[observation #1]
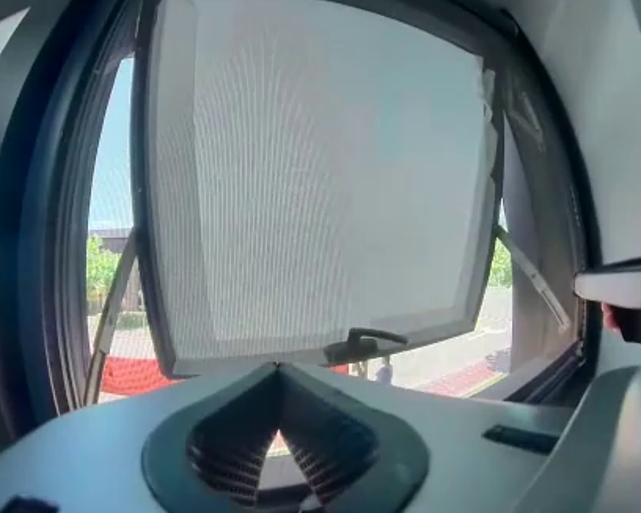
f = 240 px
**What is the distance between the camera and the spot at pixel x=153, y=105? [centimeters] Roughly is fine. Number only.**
28

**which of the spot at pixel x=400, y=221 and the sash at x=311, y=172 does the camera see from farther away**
spot at pixel x=400, y=221

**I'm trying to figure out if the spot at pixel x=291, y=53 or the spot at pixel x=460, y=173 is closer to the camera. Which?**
spot at pixel x=291, y=53

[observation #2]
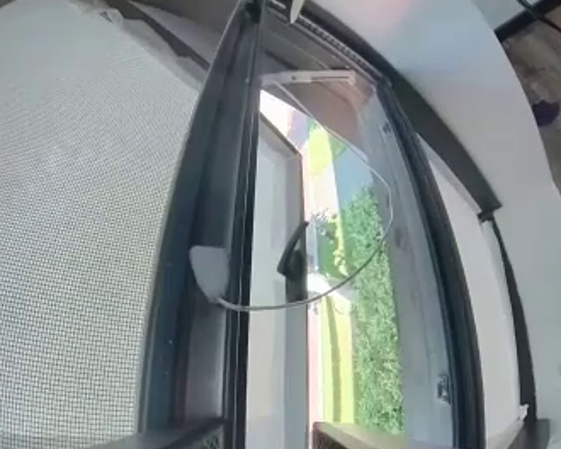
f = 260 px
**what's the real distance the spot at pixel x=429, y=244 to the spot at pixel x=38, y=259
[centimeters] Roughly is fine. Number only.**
51

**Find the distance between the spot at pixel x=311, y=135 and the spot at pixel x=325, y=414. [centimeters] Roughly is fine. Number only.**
75

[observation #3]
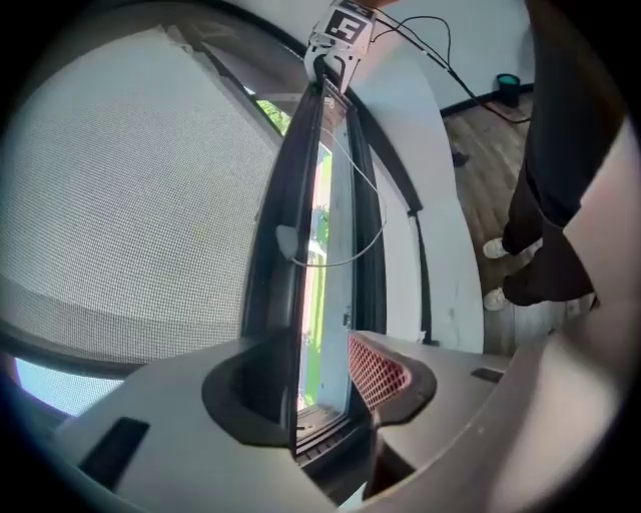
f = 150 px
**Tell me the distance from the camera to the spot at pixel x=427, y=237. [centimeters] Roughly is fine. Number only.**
88

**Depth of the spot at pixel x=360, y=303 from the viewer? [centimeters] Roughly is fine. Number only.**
22

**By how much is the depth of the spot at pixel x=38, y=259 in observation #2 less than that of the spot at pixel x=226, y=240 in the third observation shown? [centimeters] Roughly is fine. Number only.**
13

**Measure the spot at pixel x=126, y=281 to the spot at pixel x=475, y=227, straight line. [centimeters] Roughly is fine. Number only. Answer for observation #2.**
117

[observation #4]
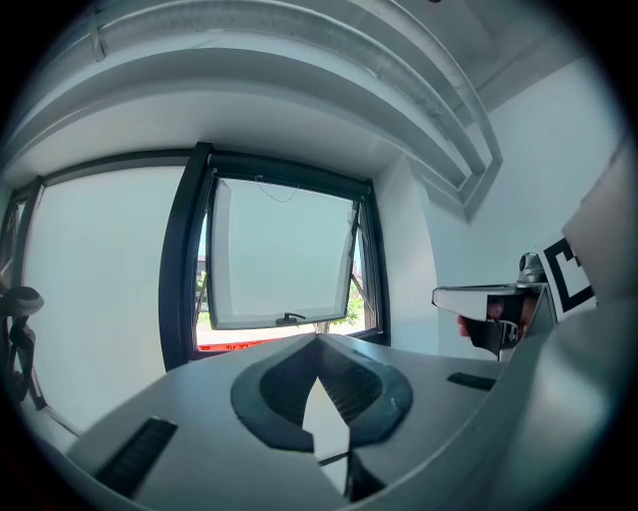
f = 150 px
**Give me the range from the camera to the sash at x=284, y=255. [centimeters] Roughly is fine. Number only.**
80

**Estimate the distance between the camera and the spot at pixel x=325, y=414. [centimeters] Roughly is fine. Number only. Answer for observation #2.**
42

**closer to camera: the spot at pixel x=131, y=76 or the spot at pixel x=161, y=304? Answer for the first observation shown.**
spot at pixel x=131, y=76

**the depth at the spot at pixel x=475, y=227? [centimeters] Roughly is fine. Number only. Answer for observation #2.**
93

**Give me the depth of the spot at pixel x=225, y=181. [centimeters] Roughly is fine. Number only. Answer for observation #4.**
62

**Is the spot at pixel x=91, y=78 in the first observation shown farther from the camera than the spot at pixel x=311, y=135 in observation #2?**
No.

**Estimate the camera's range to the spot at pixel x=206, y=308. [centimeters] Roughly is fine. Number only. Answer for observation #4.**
65

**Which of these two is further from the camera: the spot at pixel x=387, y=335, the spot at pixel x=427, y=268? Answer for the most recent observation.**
spot at pixel x=387, y=335

